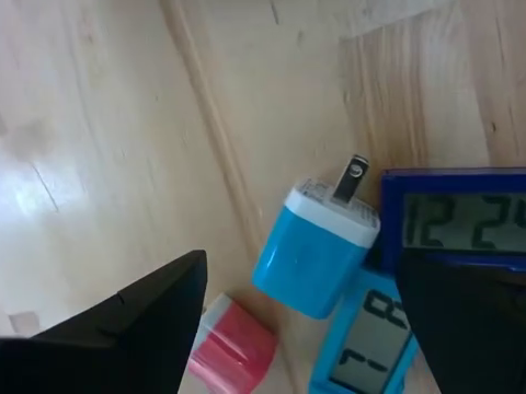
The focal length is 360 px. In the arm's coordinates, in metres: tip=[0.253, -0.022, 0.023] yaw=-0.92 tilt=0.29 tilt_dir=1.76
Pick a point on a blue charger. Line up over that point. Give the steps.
Blue charger: pixel (313, 251)
Where the gripper would land: (308, 252)
Gap right in the picture: about 0.002 m
Gap up in the picture: about 0.001 m
Picture right, in the arm's axes = (cos(yaw), sin(yaw)) = (cos(-0.92), sin(-0.92)) = (0.606, -0.796)
Picture up, in the arm's axes = (-sin(yaw), cos(yaw)) = (0.796, 0.606)
Move = gap right * picture right + gap up * picture up = 0.002 * (0.606, -0.796) + 0.001 * (0.796, 0.606) = (0.002, -0.001) m
Target = tip + move = (0.253, -0.022) + (0.002, -0.001) = (0.255, -0.023) m
Distance to move = sqrt(0.002^2 + (-0.001)^2) = 0.002 m
Lined up before moving (within 0.02 m)? 0.002 < 0.02, so yes
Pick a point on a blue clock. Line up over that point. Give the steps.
Blue clock: pixel (481, 222)
Where the gripper would land: (308, 252)
Gap right in the picture: about 0.056 m
Gap up in the picture: about 0.009 m
Picture right, in the arm's axes = (cos(yaw), sin(yaw)) = (cos(-0.92), sin(-0.92)) = (0.606, -0.796)
Picture up, in the arm's axes = (-sin(yaw), cos(yaw)) = (0.796, 0.606)
Move = gap right * picture right + gap up * picture up = 0.056 * (0.606, -0.796) + 0.009 * (0.796, 0.606) = (0.041, -0.039) m
Target = tip + move = (0.253, -0.022) + (0.041, -0.039) = (0.294, -0.061) m
Distance to move = sqrt(0.041^2 + (-0.039)^2) = 0.057 m
Lined up before moving (within 0.02 m)? 0.057 >= 0.02, so no
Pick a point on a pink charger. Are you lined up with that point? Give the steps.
Pink charger: pixel (235, 349)
Where the gripper would land: (308, 252)
Gap right in the picture: about -0.030 m
Gap up in the picture: about -0.046 m
Picture right, in the arm's axes = (cos(yaw), sin(yaw)) = (cos(-0.92), sin(-0.92)) = (0.606, -0.796)
Picture up, in the arm's axes = (-sin(yaw), cos(yaw)) = (0.796, 0.606)
Move = gap right * picture right + gap up * picture up = -0.030 * (0.606, -0.796) + (-0.046) * (0.796, 0.606) = (-0.055, -0.004) m
Target = tip + move = (0.253, -0.022) + (-0.055, -0.004) = (0.198, -0.026) m
Distance to move = sqrt((-0.055)^2 + (-0.004)^2) = 0.055 m
Lined up (within 0.02 m)? 0.055 >= 0.02, so no
